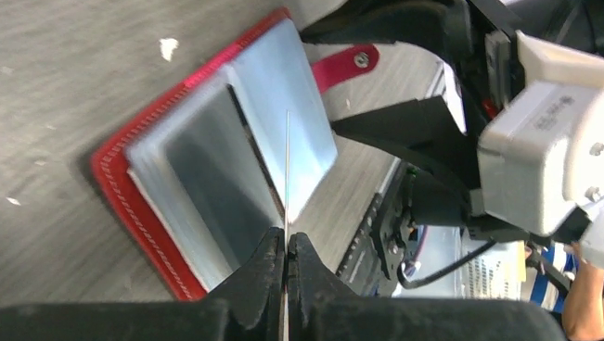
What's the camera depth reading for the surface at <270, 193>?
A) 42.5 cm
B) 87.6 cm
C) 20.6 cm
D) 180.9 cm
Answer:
C
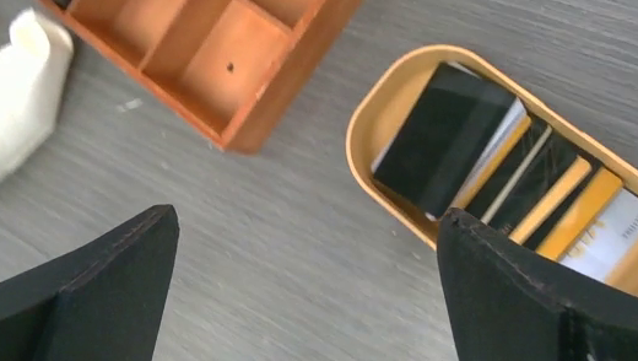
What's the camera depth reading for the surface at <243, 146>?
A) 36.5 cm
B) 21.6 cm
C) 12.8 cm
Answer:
A
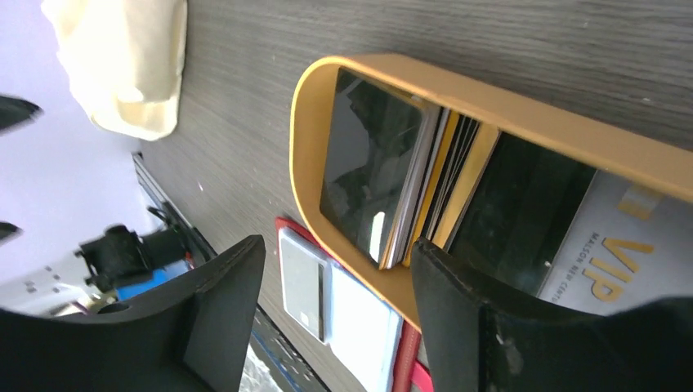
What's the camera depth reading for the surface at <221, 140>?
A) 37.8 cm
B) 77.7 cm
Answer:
A
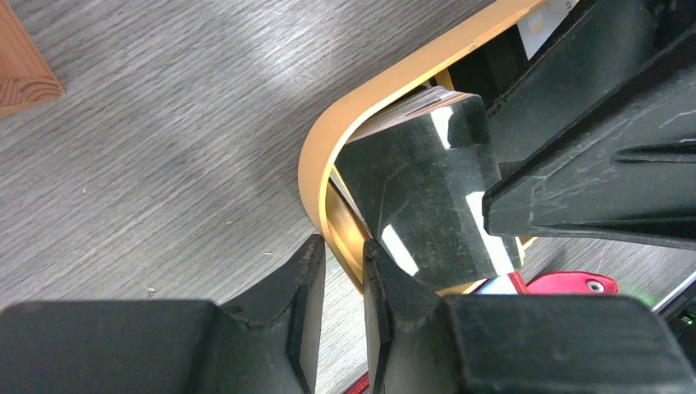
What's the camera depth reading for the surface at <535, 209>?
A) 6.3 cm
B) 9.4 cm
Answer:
B
